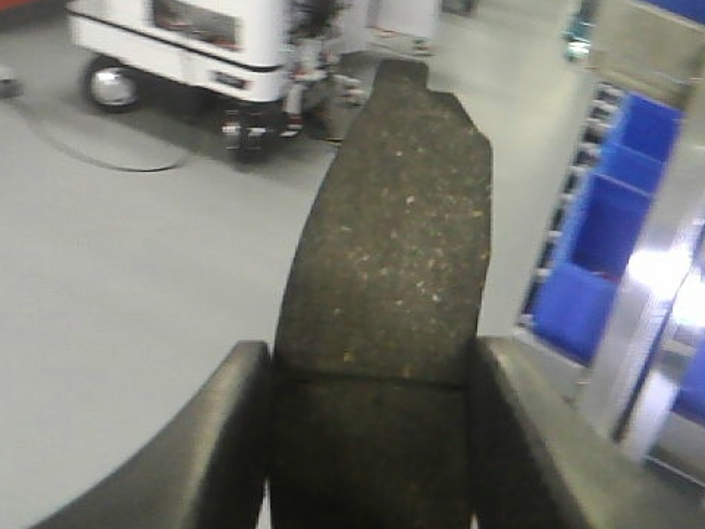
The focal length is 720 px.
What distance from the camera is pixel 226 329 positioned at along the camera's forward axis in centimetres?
160.3

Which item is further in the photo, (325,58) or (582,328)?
(325,58)

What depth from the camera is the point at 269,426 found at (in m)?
0.114

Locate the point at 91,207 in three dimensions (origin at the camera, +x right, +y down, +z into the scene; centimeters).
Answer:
(-68.1, -14.9, 191.4)

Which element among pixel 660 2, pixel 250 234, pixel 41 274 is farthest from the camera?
pixel 250 234

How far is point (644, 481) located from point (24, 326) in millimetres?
1628

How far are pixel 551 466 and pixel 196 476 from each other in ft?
0.129

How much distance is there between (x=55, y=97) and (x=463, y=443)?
100.07 inches

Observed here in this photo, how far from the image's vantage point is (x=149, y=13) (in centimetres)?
202.9

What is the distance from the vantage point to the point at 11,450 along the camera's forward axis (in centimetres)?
130.3

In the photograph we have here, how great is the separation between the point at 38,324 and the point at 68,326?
0.060 meters

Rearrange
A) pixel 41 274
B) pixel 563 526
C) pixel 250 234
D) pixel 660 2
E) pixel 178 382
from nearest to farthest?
pixel 563 526 < pixel 660 2 < pixel 178 382 < pixel 41 274 < pixel 250 234

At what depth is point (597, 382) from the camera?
97.1 centimetres

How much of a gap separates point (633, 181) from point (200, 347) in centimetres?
95.7

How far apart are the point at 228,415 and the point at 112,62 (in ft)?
7.811

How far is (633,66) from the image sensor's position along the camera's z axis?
844mm

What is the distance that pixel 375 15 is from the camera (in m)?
3.102

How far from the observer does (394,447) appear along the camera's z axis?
0.375ft

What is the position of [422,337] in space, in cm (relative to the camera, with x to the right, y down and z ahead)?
(1.1, 1.2, 11.7)

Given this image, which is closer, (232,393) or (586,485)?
(586,485)

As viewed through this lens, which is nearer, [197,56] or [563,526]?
[563,526]

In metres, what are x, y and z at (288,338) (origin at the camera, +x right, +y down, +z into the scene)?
(-0.010, 0.012, 0.117)

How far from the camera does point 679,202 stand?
848mm
